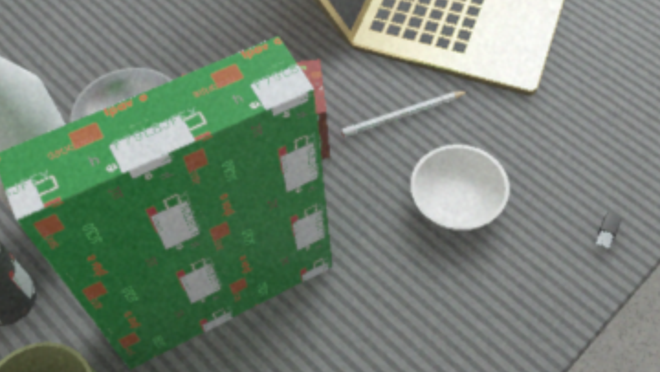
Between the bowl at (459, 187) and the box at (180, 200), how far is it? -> Approx. 33.2 centimeters
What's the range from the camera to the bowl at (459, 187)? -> Approx. 81.4 centimeters
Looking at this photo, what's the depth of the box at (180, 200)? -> Approx. 57.6 centimeters
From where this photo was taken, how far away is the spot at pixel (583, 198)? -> Approx. 80.5 centimeters
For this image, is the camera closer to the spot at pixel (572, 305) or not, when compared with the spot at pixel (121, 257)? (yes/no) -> No
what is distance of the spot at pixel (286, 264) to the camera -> Approx. 73.0 centimeters
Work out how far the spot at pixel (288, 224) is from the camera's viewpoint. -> Approx. 67.6 centimeters
